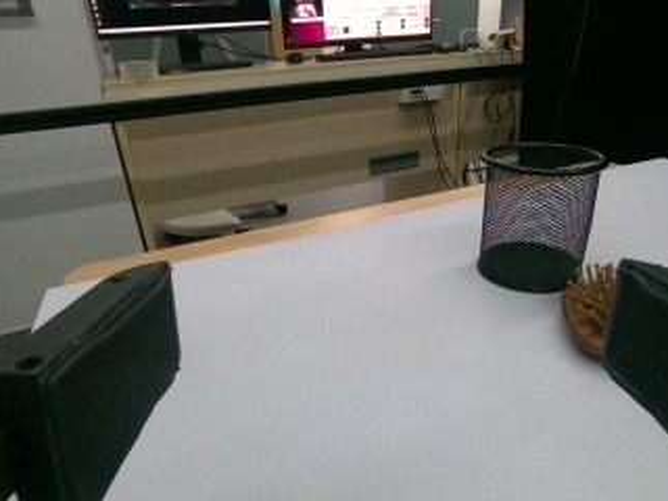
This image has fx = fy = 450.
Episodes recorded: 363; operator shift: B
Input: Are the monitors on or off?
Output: On
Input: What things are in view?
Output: Mesh holder, hairbrush, table, gripper jaws, monitors, cables
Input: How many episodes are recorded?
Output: 363 episodes
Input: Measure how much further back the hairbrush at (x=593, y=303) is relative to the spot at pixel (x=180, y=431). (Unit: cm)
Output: 5.3 centimeters
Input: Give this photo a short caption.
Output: Gripper above a white-topped table
